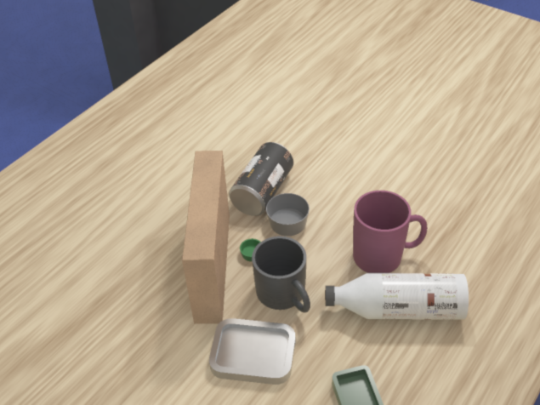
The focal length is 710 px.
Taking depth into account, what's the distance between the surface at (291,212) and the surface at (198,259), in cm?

28.6 cm

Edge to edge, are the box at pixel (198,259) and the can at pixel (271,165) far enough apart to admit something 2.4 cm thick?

No

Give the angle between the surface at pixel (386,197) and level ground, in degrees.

89 deg

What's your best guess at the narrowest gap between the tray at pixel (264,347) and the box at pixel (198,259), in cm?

0.6 cm

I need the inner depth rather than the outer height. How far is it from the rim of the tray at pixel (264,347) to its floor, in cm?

0.9 cm

